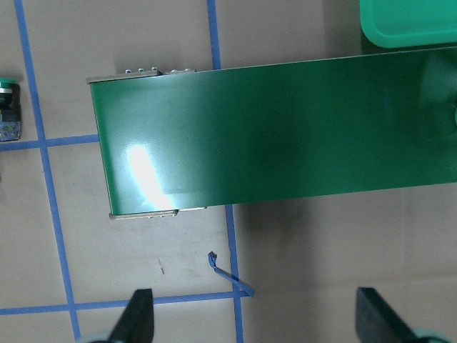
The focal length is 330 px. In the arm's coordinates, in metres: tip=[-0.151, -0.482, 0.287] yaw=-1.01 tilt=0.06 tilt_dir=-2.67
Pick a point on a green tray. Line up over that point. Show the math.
Green tray: at (393, 23)
Going straight down, the gripper lands at: (242, 191)
Error right in the image ≈ 0.193 m
Error up in the image ≈ 0.198 m
Image right, in the arm's axes = (cos(yaw), sin(yaw)) = (cos(-1.01), sin(-1.01)) = (0.532, -0.847)
Image up, in the arm's axes = (-sin(yaw), cos(yaw)) = (0.847, 0.532)
Move = error right * image right + error up * image up = 0.193 * (0.532, -0.847) + 0.198 * (0.847, 0.532) = (0.270, -0.058) m
New position = tip + move = (-0.151, -0.482) + (0.270, -0.058) = (0.119, -0.540) m
Distance to move = sqrt(0.270^2 + (-0.058)^2) = 0.276 m
Lined up to begin with (within 0.02 m)? 0.276 >= 0.02, so no
